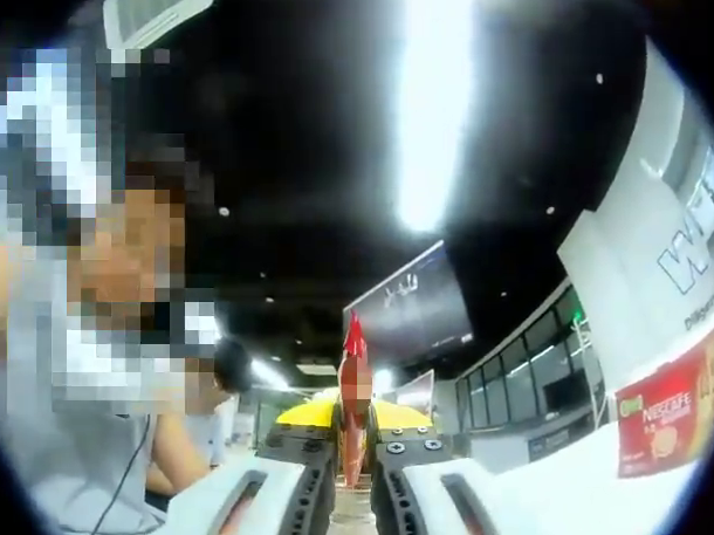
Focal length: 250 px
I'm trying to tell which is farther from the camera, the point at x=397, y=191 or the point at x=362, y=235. The point at x=362, y=235 is further away.
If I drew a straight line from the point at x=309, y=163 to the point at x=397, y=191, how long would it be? Estimated: 0.74 m.
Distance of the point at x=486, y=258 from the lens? Depth: 2.51 m.
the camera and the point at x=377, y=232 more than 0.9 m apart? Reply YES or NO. YES
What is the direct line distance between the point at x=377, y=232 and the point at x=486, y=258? My estimate is 1.30 m.
